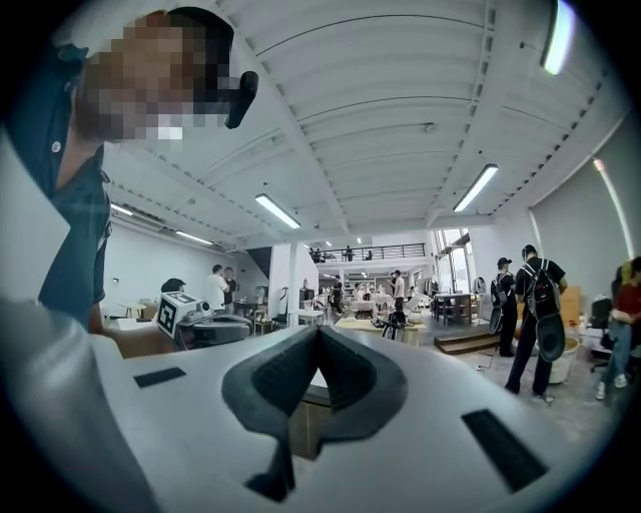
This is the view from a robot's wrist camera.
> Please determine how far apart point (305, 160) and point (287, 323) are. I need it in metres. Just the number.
3.41
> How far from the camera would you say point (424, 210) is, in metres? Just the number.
2.74
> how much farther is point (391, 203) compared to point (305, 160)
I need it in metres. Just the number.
1.09
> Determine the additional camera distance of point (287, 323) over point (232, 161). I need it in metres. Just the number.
1.81
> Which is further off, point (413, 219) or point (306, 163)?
point (413, 219)
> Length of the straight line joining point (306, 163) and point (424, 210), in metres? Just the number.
2.61
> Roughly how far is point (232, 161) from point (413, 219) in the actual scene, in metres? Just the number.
3.63
